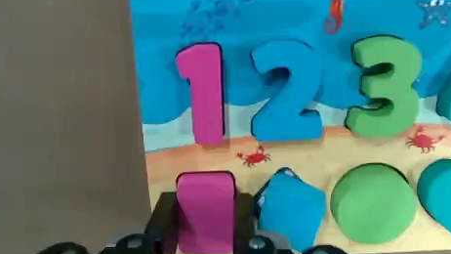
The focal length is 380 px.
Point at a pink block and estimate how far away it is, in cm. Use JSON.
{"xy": [207, 192], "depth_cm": 14.0}
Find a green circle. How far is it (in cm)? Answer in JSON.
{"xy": [374, 199], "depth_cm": 15.3}
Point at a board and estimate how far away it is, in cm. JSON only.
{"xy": [335, 11], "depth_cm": 13.7}
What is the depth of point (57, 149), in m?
0.161
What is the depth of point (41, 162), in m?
0.162
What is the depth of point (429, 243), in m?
0.168
